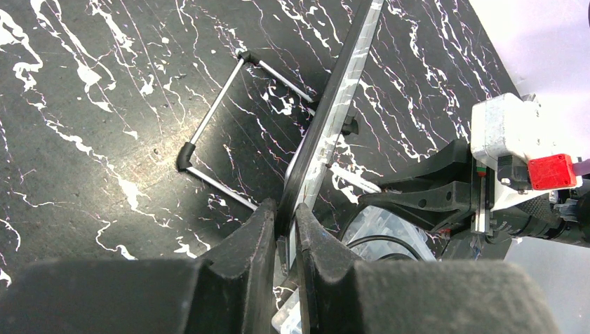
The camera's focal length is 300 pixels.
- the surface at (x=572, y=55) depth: 60.8 centimetres
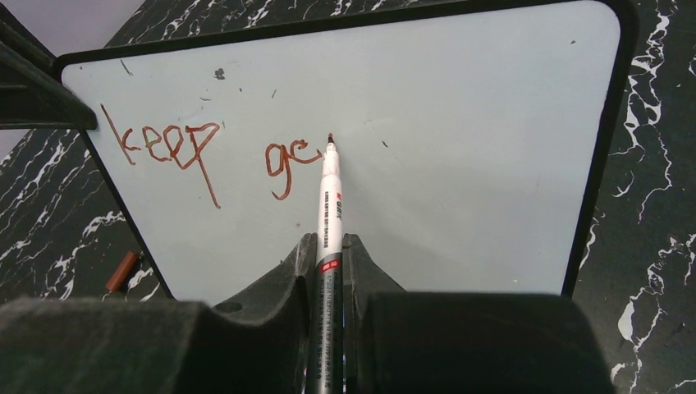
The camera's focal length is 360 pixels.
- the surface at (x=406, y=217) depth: 20.0 centimetres
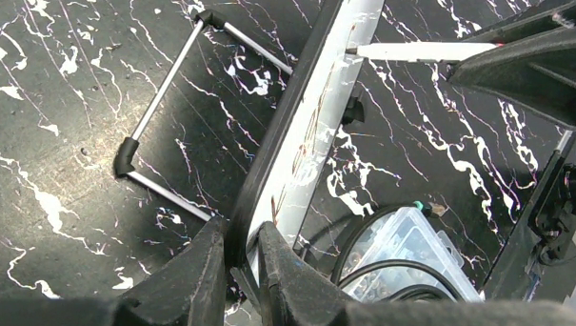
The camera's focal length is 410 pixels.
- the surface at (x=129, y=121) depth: 28.8 centimetres
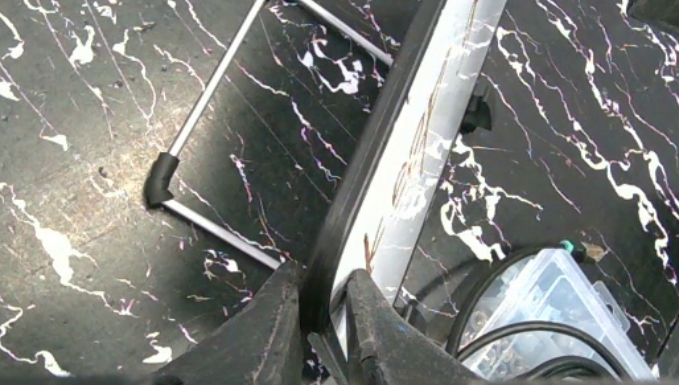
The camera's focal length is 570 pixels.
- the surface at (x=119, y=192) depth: 28.1 centimetres
